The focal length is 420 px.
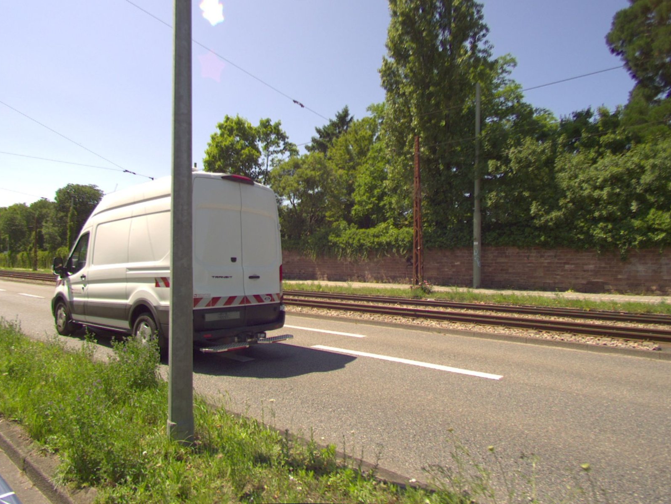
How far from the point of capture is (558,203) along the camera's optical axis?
19813mm

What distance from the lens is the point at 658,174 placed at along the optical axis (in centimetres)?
1789

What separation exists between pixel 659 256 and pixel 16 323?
72.6 feet

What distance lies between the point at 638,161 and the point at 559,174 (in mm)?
2838

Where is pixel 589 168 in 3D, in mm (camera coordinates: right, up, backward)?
(11334, 3661, -19760)

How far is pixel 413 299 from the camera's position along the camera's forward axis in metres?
14.6

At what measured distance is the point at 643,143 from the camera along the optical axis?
21373 mm

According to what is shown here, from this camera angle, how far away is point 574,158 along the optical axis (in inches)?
786

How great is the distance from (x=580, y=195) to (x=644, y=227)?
8.62ft

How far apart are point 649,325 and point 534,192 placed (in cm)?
1107

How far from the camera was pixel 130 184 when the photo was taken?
6567 mm

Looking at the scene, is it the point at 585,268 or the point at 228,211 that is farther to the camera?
the point at 585,268

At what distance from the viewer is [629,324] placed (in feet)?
32.0

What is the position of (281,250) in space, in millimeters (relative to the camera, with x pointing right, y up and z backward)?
(-750, 12, -5669)

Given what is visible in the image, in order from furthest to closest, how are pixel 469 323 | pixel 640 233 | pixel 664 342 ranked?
pixel 640 233
pixel 469 323
pixel 664 342

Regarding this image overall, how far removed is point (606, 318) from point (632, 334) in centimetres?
314

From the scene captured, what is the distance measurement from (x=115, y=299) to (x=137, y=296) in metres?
0.67

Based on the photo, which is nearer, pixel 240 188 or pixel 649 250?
pixel 240 188

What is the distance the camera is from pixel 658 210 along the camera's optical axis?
17.8m

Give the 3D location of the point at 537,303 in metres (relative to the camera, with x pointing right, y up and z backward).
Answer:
(6.99, -1.75, -15.19)

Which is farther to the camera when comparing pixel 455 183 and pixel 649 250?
pixel 455 183

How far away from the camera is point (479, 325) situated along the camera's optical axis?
9711 millimetres

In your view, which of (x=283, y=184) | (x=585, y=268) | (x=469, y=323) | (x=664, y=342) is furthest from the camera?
(x=585, y=268)
